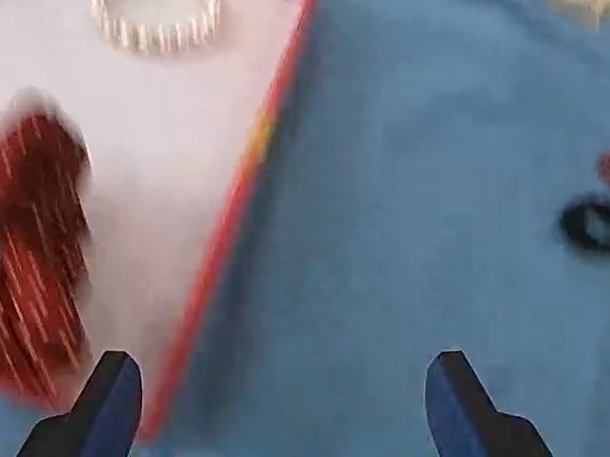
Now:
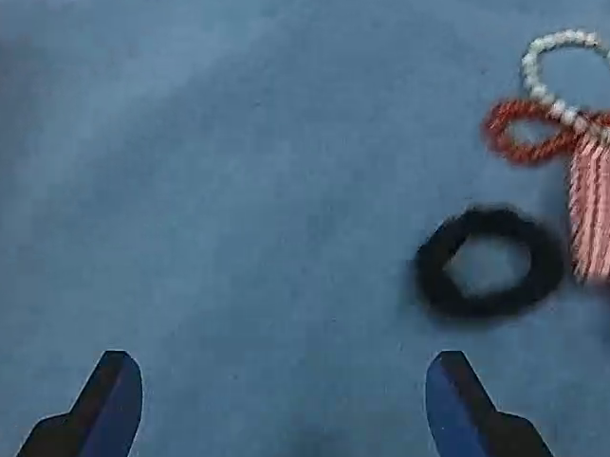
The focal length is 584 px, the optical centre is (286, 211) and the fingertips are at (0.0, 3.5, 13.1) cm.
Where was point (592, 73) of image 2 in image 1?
out of view
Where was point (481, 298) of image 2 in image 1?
[592, 241]
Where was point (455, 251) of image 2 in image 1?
[581, 214]
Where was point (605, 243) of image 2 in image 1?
out of view
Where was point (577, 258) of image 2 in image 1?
out of view
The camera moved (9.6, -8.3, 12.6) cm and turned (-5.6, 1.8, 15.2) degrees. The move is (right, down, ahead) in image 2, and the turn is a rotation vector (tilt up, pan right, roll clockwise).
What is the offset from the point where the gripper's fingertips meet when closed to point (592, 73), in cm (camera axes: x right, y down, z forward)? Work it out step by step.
Match in image 1: out of view, so can't triangulate
Depth ~ 23.1 cm
Right of the camera ~ 13.7 cm
Down from the camera ~ -6.2 cm
From the fingertips = (right, down, depth) - fingertips = (13.7, -6.2, 23.1) - (0.0, 3.5, 13.1) = (13.7, -9.7, 10.0) cm
If I closed now, would that point be between the fingertips? no
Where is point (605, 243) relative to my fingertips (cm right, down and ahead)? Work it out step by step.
Match in image 1: out of view, so can't triangulate
Depth ~ 17.6 cm
Right of the camera ~ 10.8 cm
Down from the camera ~ 1.1 cm
From the fingertips = (right, down, depth) - fingertips = (10.8, 1.1, 17.6) - (0.0, 3.5, 13.1) = (10.8, -2.4, 4.5) cm
If I closed now, would that point be between the fingertips? no
